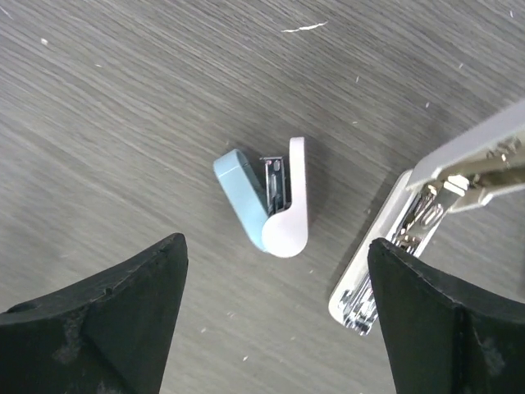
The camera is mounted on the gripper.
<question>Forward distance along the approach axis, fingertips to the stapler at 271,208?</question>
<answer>0.044 m</answer>
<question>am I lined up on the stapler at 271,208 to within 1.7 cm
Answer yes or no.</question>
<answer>no</answer>
